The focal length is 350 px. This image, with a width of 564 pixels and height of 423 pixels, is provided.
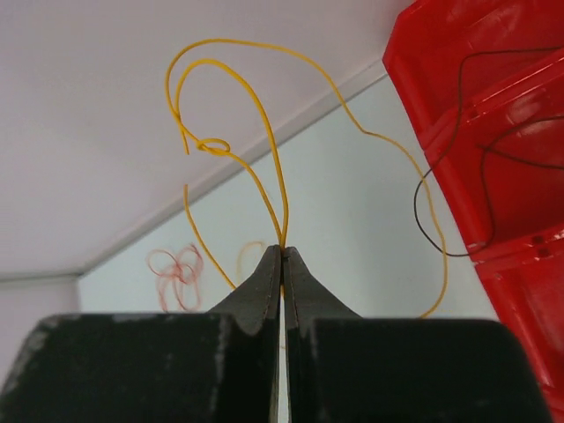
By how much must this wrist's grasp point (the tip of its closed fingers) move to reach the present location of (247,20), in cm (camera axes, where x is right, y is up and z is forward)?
(-3.4, 19.3, 16.2)

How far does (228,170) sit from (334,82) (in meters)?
0.23

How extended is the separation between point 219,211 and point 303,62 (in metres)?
0.29

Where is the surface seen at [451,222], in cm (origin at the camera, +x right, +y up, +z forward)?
(17.5, -0.9, 36.3)

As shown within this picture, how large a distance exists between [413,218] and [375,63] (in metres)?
0.20

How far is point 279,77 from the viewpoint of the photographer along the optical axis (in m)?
0.40

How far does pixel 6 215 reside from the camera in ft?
1.72

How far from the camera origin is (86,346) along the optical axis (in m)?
0.03

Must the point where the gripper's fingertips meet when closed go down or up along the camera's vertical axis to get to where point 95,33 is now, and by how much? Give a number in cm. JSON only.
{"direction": "up", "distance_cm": 16.7}

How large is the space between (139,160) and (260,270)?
16.82 inches

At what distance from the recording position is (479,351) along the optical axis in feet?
0.10

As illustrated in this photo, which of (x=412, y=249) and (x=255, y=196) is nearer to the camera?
(x=412, y=249)

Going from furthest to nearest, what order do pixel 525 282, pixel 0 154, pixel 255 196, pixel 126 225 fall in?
pixel 126 225 → pixel 255 196 → pixel 0 154 → pixel 525 282

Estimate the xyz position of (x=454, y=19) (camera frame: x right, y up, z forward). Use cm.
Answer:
(16.4, 18.8, 33.1)

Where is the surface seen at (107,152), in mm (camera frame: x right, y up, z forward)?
(-230, 78, 443)

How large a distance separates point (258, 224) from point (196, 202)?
0.15 meters

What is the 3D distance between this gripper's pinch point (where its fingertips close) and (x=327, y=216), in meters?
0.31

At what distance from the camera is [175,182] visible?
575mm

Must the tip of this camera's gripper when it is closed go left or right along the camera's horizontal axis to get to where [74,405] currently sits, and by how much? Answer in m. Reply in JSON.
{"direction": "left", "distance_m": 0.017}

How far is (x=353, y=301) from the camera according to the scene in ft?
1.40

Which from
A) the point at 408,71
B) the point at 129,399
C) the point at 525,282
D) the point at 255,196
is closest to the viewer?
the point at 129,399

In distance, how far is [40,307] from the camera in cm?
86.0

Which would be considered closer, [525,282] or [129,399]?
[129,399]

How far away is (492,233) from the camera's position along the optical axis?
31.2 centimetres

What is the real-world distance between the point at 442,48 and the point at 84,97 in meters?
0.37

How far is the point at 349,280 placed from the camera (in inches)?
16.95
